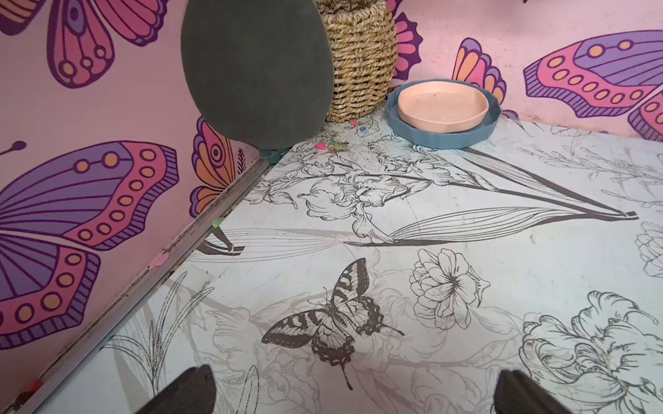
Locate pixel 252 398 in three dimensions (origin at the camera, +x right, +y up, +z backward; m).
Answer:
(-0.046, -0.106, -0.180)

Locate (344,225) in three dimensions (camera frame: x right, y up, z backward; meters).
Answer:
(0.013, -0.015, -0.270)

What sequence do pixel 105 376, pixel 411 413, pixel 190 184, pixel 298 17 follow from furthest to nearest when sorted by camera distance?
pixel 190 184 → pixel 298 17 → pixel 105 376 → pixel 411 413

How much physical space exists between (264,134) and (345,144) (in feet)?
0.319

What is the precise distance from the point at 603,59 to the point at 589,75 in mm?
18

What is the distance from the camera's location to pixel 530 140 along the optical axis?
330 mm

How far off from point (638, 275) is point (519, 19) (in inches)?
11.25

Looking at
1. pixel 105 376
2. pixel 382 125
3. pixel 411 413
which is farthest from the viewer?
pixel 382 125

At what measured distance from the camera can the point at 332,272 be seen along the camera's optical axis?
0.775ft

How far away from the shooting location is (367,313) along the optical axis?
0.684 ft

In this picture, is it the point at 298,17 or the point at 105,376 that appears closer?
the point at 105,376

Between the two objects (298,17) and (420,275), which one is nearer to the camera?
(420,275)

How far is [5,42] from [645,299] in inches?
17.71

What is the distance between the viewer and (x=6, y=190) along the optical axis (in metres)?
0.218

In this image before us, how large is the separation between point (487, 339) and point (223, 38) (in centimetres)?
34.7

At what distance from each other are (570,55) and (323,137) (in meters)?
0.303

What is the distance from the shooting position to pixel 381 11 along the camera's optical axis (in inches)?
13.07

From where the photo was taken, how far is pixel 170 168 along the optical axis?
1.046ft

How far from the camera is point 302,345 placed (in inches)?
7.83

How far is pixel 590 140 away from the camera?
1.044 feet

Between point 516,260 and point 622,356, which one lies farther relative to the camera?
point 516,260

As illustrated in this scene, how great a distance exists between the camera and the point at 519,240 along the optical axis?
0.774 ft

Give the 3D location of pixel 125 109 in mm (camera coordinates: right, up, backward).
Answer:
(-174, 78, -277)
